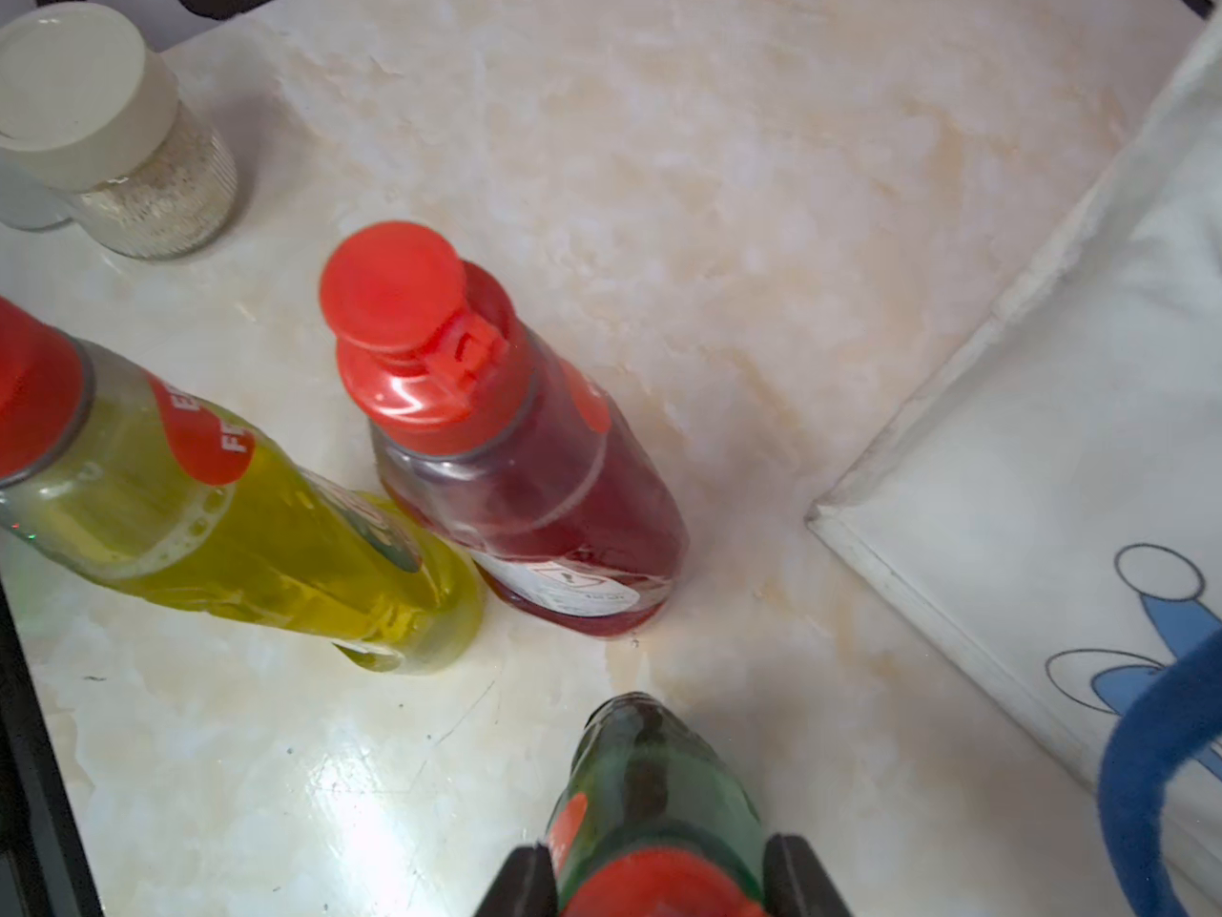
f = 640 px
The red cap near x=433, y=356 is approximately 2.8 cm in width.
